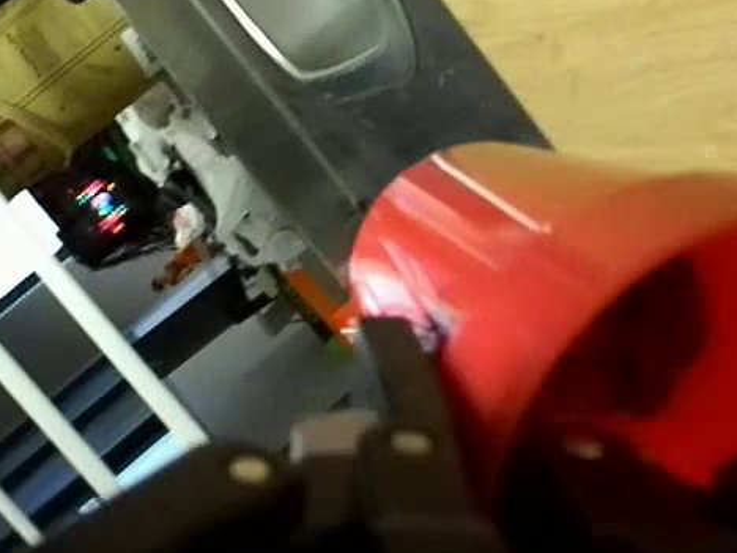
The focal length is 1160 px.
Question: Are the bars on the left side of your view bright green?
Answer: No, the bars on the left are white.

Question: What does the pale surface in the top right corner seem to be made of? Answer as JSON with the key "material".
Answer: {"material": "wood"}

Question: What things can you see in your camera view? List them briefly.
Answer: Red cup, dark gripper fingers, white bars, grey panel, pale wooden surface, background clutter

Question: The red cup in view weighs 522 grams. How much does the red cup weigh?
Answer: 522 grams

Question: The cup at x=520, y=243 vs the surface at x=60, y=364: is the first one nearer the camera? Write 1 for yes and 0 for no.
Answer: 1

